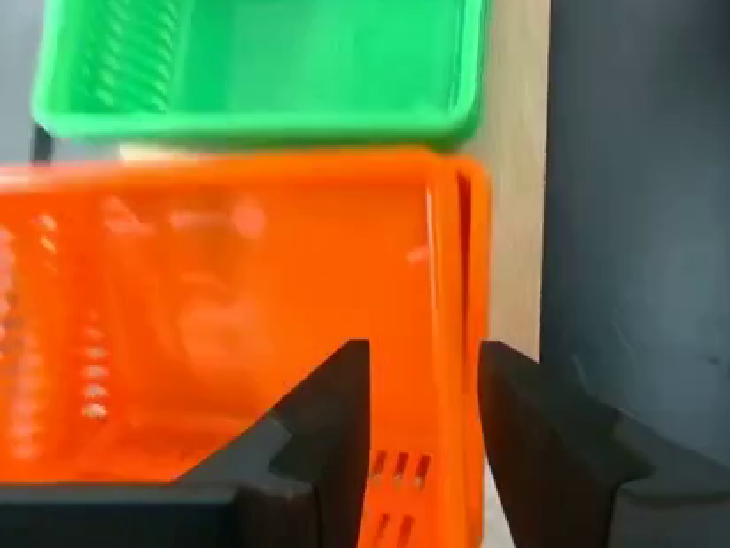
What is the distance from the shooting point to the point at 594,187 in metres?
0.382

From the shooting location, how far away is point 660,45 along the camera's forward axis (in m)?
0.378

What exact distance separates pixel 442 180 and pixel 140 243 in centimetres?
17.8

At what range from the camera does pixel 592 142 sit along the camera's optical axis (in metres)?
0.385

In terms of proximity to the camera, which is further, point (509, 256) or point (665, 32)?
point (665, 32)

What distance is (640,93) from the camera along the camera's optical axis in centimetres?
37.9

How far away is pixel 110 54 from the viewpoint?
0.252 metres

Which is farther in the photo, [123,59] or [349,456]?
[123,59]

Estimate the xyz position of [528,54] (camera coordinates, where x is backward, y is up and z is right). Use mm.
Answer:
(-262, 102, 76)

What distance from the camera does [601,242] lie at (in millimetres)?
377

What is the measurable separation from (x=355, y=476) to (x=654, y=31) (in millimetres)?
406

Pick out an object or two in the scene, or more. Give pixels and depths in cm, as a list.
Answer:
- top orange basket [172, 311]: 29.1 cm

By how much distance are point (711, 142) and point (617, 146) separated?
0.056 metres

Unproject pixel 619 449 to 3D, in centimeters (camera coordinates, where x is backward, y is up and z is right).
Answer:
(-6.4, -2.0, 2.9)

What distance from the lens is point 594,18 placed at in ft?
1.293

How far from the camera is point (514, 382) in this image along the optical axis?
0.084 m
